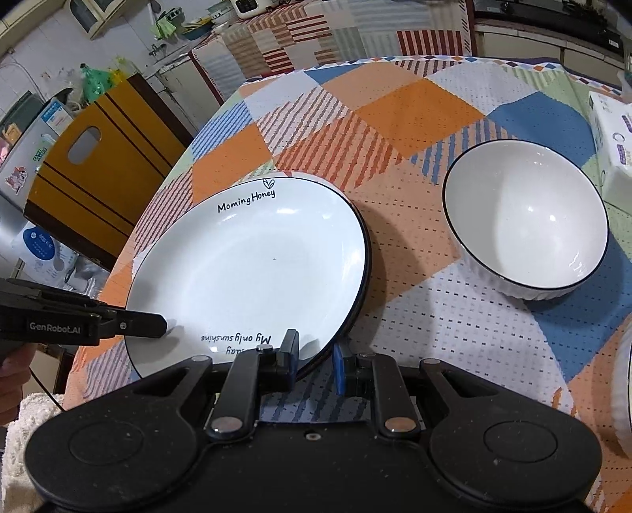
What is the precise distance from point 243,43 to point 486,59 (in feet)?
4.06

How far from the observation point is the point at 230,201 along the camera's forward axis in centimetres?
24.5

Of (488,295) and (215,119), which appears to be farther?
(215,119)

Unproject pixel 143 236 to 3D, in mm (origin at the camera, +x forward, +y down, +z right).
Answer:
(399, -60, -262)

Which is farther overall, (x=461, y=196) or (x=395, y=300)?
(x=395, y=300)

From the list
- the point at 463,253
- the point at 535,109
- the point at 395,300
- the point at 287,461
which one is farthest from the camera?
the point at 535,109

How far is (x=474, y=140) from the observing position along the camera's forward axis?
0.25m

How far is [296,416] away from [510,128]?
0.35 metres

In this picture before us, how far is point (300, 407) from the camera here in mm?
203

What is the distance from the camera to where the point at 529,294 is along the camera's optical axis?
0.444 ft

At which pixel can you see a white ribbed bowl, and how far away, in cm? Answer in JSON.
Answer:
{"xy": [525, 218], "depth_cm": 18.4}

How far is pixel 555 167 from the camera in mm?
151

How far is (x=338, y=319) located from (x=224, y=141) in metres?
0.39

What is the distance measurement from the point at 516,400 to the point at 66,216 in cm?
71.4

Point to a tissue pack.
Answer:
[612,146]

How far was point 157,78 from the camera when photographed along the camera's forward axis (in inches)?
54.86

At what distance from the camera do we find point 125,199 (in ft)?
1.86

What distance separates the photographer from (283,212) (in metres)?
0.23

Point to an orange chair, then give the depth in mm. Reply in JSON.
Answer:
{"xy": [102, 165], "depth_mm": 505}

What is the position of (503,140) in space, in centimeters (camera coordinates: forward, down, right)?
(16.9, -9.9, 14.0)
